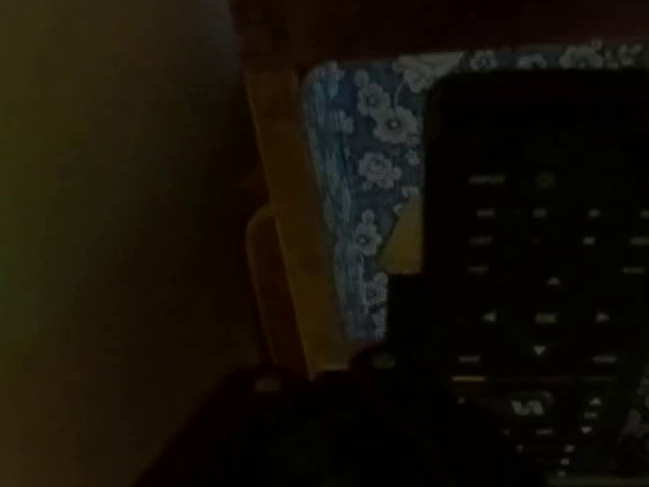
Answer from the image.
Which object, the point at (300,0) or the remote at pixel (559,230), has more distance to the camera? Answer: the point at (300,0)
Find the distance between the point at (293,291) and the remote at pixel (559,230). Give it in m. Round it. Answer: 0.10 metres
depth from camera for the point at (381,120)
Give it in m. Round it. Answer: 0.24 metres
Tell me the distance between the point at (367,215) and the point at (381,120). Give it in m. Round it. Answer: 0.04 metres
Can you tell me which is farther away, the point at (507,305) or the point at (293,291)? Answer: the point at (293,291)
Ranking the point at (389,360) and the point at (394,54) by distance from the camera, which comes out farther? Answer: the point at (394,54)
